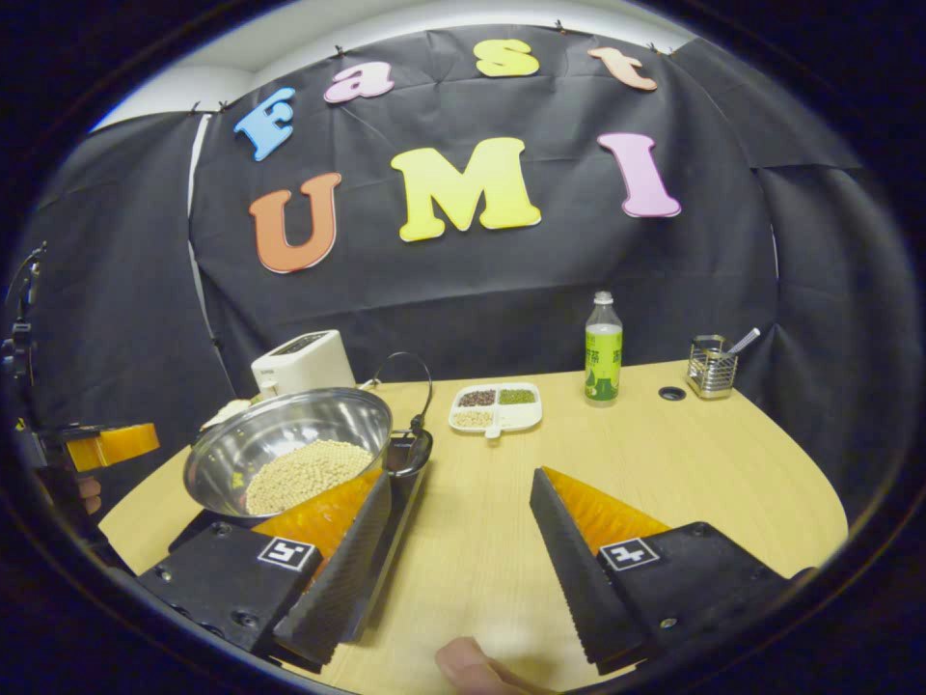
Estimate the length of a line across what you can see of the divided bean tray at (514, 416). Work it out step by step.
True span ≈ 15.8 cm
Opposite edges: (450, 414), (541, 406)
Span in the image = sqrt((541 - 450)^2 + (414 - 406)^2) = 91 px
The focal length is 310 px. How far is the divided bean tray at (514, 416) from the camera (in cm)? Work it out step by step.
Depth = focal length * true span / span in the image = 310 * 15.8 / 91 = 53.8 cm
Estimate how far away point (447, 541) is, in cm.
28.3
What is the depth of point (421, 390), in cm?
65.8
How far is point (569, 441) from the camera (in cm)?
42.5
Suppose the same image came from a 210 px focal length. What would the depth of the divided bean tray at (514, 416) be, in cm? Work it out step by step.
Depth = focal length * true span / span in the image = 210 * 15.8 / 91 = 36.5 cm
